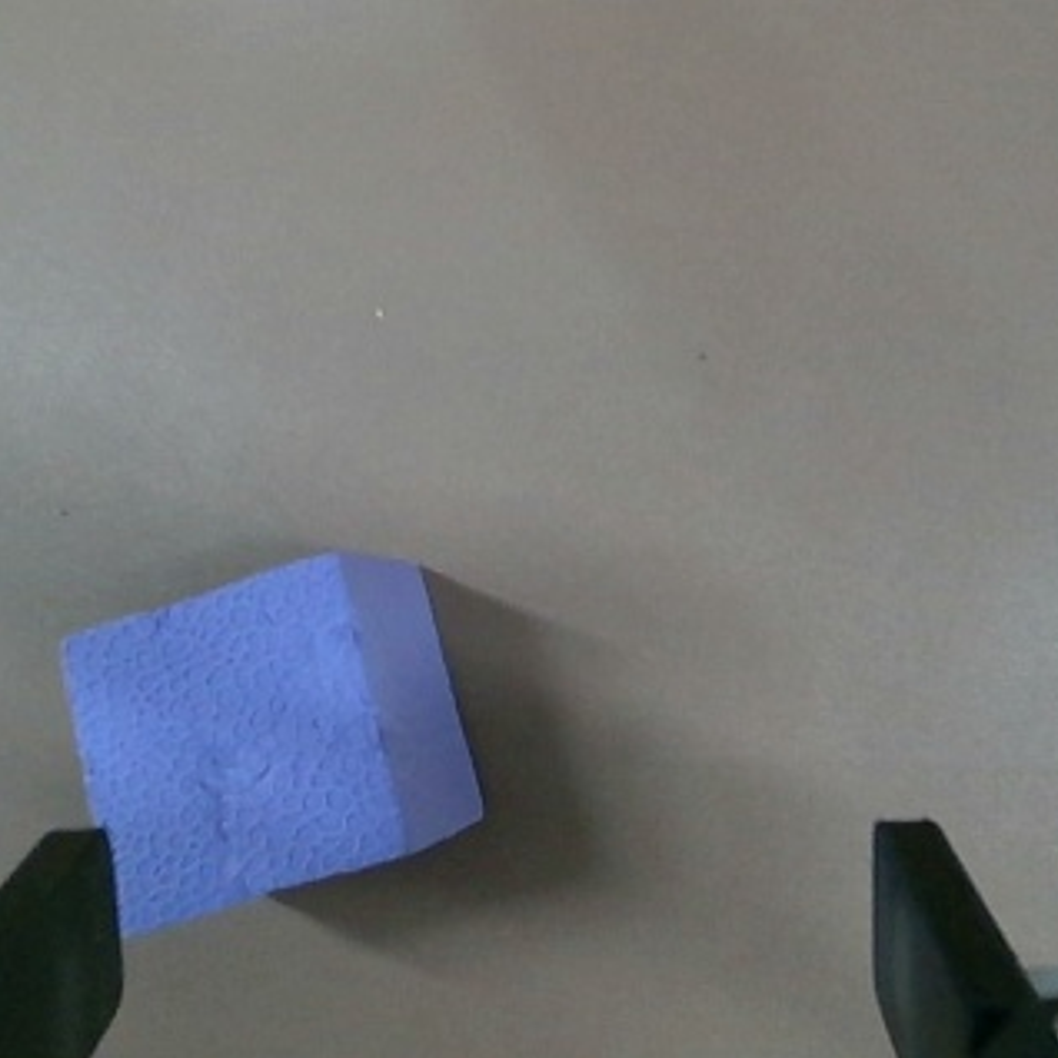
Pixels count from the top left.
Please check if the purple block's width goes beyond 4.8 centimeters. yes
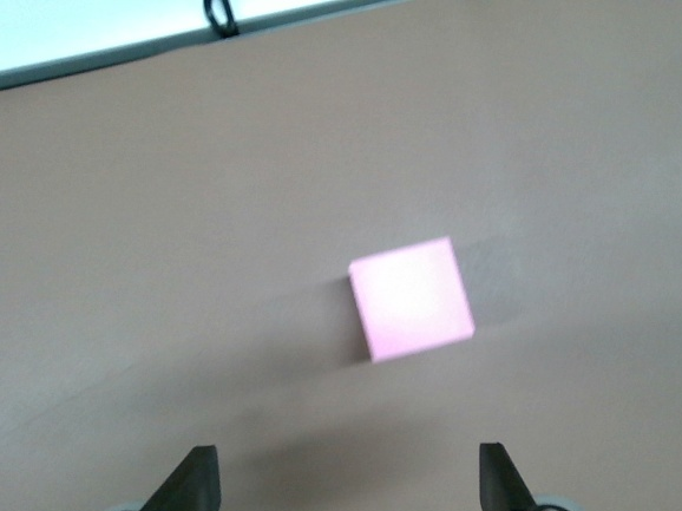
Please check if the pink square's width goes beyond 8 centimeters. no
